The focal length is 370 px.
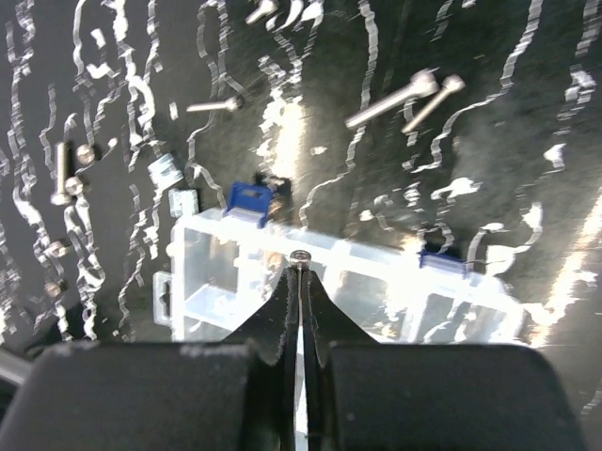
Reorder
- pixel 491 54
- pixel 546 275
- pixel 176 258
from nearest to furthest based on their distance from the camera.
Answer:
pixel 491 54 < pixel 546 275 < pixel 176 258

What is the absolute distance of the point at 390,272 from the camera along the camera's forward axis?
204 mm

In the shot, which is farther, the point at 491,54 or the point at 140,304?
the point at 140,304

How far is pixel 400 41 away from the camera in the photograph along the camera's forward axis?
0.621ft

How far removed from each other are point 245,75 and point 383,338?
0.189m

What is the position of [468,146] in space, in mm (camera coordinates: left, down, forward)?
(-88, -45, 196)

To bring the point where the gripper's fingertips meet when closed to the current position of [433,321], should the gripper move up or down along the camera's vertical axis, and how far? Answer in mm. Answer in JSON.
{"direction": "down", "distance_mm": 40}

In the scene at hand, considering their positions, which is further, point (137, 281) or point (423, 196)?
point (137, 281)

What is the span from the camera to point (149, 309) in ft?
1.020

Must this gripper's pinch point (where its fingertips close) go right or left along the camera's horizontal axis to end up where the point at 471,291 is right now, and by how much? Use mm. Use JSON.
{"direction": "right", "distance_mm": 88}

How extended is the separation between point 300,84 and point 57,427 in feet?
0.683

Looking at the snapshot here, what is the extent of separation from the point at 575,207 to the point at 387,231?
9.8cm

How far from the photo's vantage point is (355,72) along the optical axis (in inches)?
7.91

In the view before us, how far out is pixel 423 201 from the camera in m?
0.213

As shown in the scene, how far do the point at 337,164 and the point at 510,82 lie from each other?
9.8cm

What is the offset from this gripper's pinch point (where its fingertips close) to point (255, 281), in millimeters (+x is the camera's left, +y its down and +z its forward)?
(34, 18, 117)

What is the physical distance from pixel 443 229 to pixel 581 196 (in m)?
0.070

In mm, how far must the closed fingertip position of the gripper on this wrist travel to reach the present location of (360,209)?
90

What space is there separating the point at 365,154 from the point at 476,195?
0.066 metres

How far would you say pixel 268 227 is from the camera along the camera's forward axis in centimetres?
22.5

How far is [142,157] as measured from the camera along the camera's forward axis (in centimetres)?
26.1

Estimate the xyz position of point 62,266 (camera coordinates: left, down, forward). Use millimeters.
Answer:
(216, 33, 326)

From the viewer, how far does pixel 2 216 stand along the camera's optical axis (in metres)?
0.328

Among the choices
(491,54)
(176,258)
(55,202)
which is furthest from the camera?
(55,202)

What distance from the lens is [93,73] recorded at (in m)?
0.250

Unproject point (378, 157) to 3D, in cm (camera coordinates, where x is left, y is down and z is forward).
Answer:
(-4.2, -4.2, 21.2)

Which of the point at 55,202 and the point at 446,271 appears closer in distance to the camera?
the point at 446,271
